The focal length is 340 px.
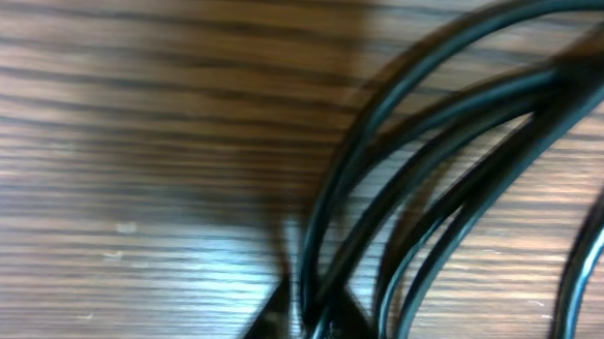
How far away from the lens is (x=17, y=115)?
0.07 m

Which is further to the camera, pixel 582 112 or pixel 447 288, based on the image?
pixel 447 288

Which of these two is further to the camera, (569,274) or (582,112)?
(569,274)

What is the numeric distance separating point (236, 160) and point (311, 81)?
0.02 metres

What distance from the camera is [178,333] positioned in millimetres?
103

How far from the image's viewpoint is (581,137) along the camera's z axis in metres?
0.07

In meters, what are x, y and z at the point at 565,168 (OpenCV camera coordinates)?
(0.063, 0.000, 0.077)

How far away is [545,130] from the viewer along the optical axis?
7.1cm

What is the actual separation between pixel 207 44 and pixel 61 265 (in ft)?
0.23

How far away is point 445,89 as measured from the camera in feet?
0.22

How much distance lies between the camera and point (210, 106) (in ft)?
0.23

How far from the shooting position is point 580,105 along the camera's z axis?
0.224 ft

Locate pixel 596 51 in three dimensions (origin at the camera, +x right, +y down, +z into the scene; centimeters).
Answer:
(5.9, -2.4, 6.5)

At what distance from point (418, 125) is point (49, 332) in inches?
4.76

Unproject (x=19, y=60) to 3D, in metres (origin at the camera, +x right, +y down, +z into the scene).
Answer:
(-0.053, -0.021, 0.065)

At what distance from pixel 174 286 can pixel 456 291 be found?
0.08 metres

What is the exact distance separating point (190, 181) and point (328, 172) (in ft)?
0.10

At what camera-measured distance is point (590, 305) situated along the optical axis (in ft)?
0.33

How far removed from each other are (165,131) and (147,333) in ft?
0.22

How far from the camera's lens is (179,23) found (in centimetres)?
6.2

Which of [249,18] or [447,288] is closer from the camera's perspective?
[249,18]
